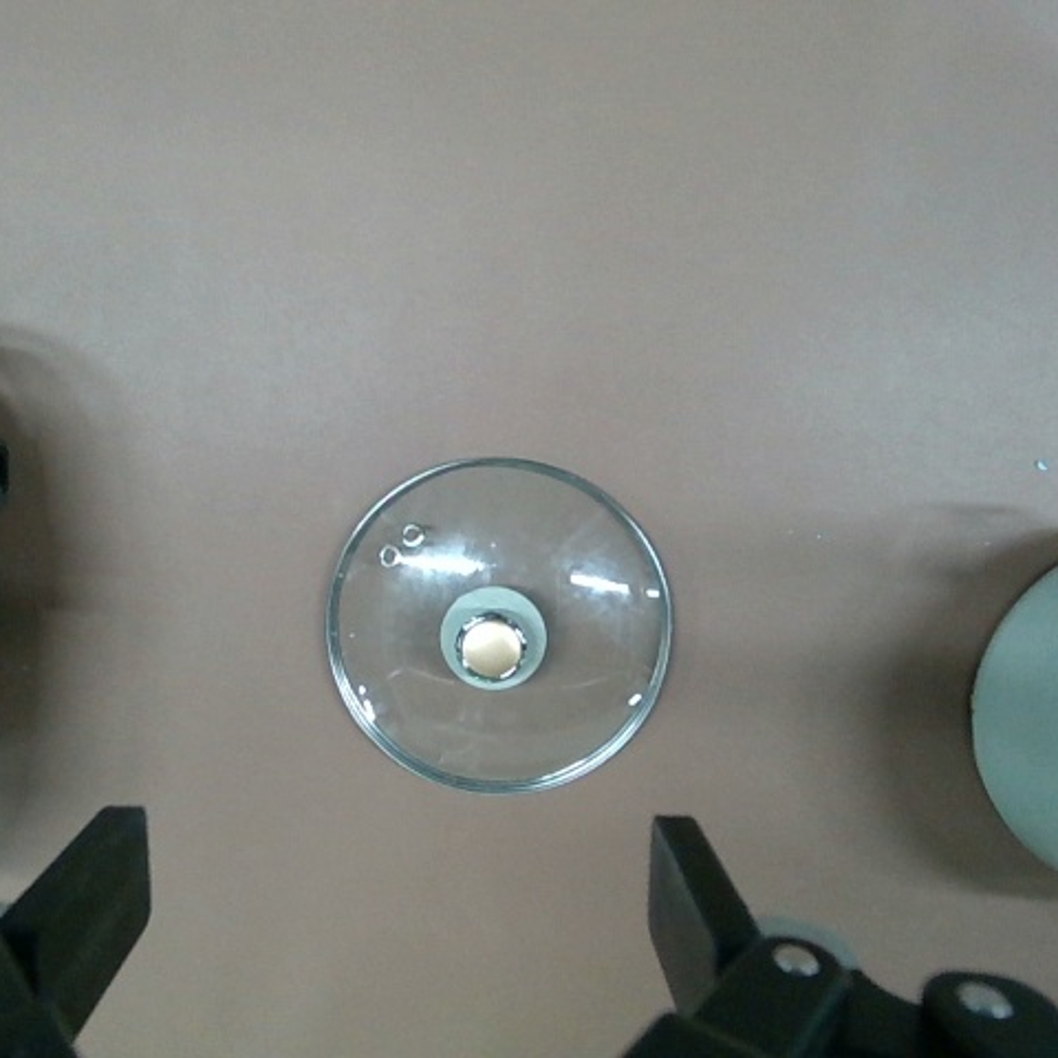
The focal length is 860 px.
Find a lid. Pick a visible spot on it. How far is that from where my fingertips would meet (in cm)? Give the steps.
Where the fingertips would meet: at (400, 861), depth ≈ 16.4 cm
Lid: at (499, 627), depth ≈ 56.5 cm
Forward = object depth - fingertip depth = 56.5 - 16.4 = 40.1 cm
Right of the fingertips ≈ 4.0 cm
Down from the fingertips ≈ -0.4 cm
Distance = sqrt(forward^2 + right^2 + down^2) = sqrt(40.1^2 + 4.0^2 + (-0.4)^2) = 40.3 cm
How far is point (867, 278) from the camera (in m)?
0.561
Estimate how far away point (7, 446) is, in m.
0.614
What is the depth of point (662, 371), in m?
0.577
